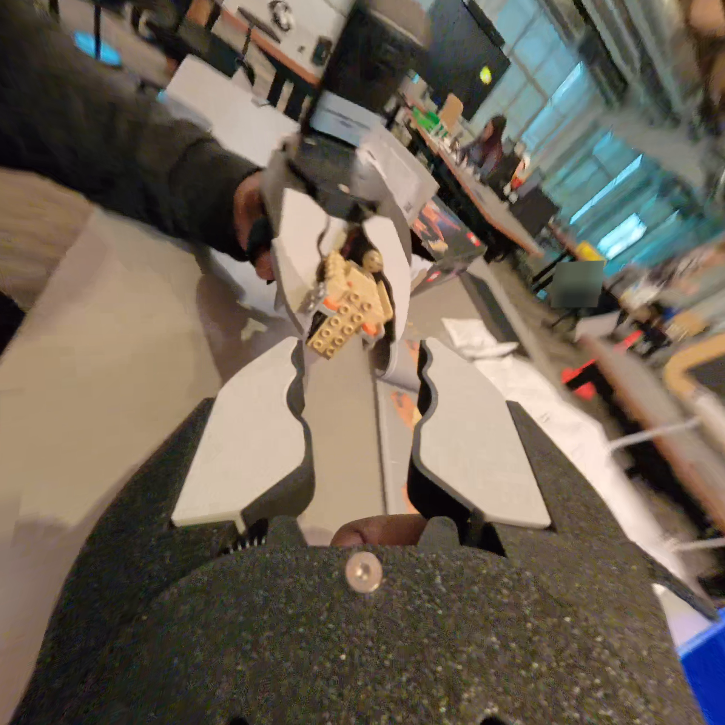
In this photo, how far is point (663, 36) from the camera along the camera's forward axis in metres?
3.674

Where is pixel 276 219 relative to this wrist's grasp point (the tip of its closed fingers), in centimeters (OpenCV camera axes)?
(-4.7, -7.0, 2.4)

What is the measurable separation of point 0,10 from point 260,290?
0.232m

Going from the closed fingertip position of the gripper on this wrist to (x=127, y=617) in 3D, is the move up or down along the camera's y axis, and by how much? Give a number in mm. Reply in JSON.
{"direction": "down", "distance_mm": 49}

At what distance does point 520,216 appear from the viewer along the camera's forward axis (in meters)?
2.970

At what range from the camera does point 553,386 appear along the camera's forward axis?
0.589 metres

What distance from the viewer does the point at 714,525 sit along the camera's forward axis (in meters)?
1.137

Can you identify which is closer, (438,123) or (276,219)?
(276,219)

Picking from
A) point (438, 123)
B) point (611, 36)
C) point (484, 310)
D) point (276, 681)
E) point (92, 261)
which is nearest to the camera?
point (276, 681)

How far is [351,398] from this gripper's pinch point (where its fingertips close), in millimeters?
155

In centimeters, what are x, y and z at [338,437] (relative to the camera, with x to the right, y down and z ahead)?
(-2.0, 6.4, 25.9)

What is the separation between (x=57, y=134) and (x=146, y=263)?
0.336 feet

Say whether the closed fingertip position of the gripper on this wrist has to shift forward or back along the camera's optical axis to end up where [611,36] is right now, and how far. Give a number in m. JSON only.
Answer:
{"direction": "forward", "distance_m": 3.991}

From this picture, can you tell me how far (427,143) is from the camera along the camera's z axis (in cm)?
299.5

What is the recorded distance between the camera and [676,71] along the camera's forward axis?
13.088 ft

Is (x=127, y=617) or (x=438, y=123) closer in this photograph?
(x=127, y=617)

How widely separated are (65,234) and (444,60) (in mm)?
5608

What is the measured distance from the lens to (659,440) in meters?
1.260

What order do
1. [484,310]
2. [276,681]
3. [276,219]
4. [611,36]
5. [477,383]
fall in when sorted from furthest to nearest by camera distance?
1. [611,36]
2. [484,310]
3. [276,219]
4. [477,383]
5. [276,681]

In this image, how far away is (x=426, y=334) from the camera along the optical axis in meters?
0.417

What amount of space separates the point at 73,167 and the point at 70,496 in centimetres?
25.3

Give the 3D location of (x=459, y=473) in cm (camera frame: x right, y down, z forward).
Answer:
(2.3, 2.6, 7.1)

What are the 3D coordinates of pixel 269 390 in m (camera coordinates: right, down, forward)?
(-0.029, 0.009, 0.094)

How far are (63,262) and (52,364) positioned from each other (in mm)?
87

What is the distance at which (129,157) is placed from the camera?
0.799ft

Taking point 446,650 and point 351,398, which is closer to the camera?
point 446,650

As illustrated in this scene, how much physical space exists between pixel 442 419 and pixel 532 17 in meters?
7.838
